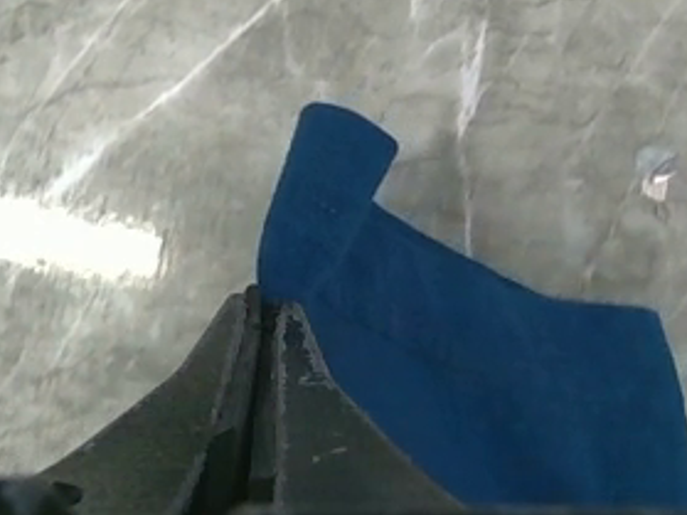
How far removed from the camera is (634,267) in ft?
0.89

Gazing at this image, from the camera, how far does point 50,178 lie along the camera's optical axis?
0.25m

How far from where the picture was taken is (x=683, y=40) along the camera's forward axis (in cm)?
27.2

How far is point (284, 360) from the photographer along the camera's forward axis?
0.11 meters

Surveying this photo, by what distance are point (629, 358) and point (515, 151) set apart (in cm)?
6.4

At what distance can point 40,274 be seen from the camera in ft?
0.82

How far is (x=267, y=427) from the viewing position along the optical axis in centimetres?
9.6

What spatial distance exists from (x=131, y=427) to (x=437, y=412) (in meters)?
0.16

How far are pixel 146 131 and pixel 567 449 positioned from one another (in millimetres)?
137

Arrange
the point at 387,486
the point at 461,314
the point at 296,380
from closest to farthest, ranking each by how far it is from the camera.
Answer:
the point at 387,486, the point at 296,380, the point at 461,314

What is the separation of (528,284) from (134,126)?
115 mm

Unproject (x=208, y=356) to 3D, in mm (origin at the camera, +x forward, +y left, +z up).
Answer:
(116, 16, -12)

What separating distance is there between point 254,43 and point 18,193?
0.07 meters

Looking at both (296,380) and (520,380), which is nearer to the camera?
(296,380)

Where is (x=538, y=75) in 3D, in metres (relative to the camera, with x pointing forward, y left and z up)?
(0.266, -0.054, 0.051)

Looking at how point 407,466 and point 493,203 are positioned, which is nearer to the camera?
point 407,466

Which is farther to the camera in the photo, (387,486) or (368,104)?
(368,104)

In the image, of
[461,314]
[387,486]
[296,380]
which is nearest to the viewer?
[387,486]

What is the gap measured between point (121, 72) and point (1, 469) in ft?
0.35

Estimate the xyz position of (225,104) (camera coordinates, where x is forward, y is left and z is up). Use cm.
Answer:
(25.5, 3.2, 4.1)

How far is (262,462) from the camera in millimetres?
87

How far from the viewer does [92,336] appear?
0.25 meters

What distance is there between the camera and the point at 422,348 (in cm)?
24.7
